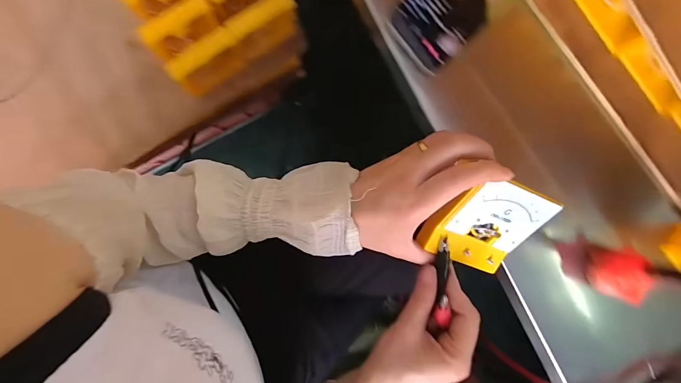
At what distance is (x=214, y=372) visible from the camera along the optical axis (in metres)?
0.194

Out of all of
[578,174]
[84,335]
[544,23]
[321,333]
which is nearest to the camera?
[84,335]

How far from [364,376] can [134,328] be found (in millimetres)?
204

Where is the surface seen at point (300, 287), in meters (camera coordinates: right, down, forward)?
(-0.057, 0.137, 0.479)

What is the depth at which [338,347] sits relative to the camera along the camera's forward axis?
20.42 inches

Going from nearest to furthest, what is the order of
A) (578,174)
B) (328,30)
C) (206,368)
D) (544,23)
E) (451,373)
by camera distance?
(206,368) → (451,373) → (544,23) → (578,174) → (328,30)

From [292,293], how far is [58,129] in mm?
388

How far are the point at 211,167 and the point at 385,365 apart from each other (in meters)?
0.230

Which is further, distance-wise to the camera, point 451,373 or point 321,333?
point 321,333

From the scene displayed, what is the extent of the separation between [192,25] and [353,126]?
0.525 metres

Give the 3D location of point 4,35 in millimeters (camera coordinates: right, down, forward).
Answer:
(-439, -204, 435)

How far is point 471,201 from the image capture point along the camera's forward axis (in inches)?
10.50

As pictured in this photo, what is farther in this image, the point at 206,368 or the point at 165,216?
the point at 165,216

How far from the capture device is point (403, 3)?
29.9 centimetres

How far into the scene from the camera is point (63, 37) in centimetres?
43.5

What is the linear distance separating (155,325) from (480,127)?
1.456 ft

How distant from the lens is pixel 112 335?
15.0 centimetres

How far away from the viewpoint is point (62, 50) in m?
0.438

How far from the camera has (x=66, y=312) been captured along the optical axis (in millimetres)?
130

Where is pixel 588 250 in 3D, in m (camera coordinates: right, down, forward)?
(0.269, 0.064, 0.362)

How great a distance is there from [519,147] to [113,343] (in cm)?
48.8

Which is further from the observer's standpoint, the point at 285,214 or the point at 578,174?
the point at 578,174

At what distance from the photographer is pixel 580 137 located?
1.340ft
